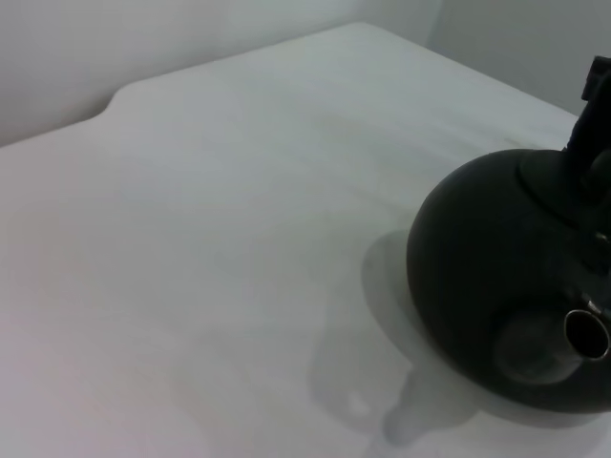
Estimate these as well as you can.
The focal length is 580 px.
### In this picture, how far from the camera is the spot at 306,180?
About 37.7 centimetres

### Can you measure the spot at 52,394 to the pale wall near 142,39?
About 27.7 centimetres

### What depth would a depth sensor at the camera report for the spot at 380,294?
About 30.2 centimetres

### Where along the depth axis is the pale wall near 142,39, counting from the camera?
About 41.2 centimetres

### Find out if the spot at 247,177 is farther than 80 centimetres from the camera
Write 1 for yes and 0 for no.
0

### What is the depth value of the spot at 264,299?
About 28.0 centimetres

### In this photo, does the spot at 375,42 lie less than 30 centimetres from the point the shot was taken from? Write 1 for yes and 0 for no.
0

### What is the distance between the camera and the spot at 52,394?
About 21.6 centimetres

